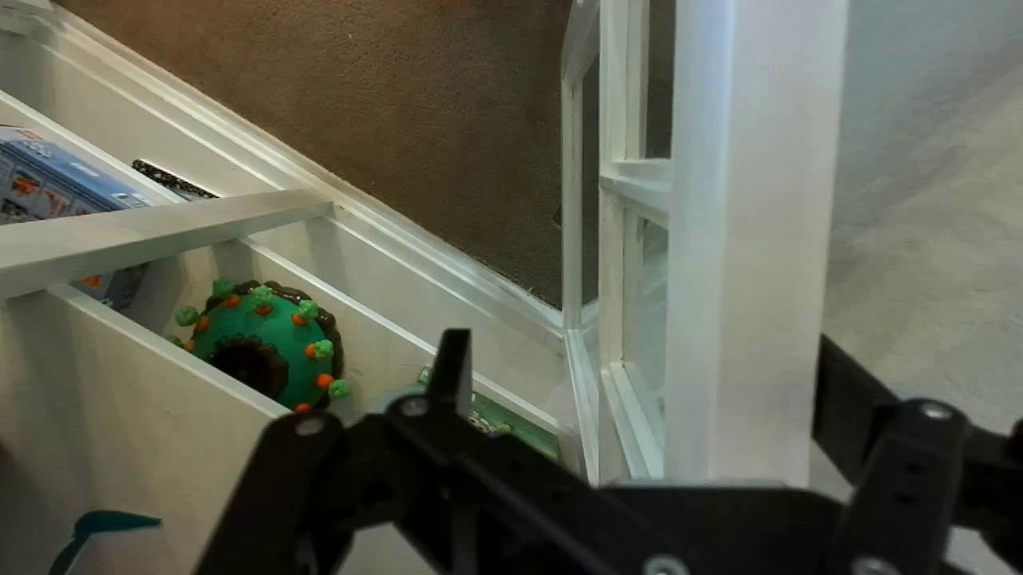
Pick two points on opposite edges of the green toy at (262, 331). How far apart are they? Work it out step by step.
True size: about 18.4 cm
Edge pixels: (207, 300), (341, 376)
Size in the image = sqrt((341 - 207)^2 + (376 - 300)^2) = 154 px
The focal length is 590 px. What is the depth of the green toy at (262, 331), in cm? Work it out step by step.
Distance from the camera = focal length * true size / size in the image = 590 * 18.4 / 154 = 70.5 cm
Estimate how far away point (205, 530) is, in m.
0.476
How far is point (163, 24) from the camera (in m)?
1.045
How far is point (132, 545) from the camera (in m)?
0.481
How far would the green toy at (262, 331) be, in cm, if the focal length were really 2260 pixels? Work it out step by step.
Distance from the camera = focal length * true size / size in the image = 2260 * 18.4 / 154 = 270.0 cm
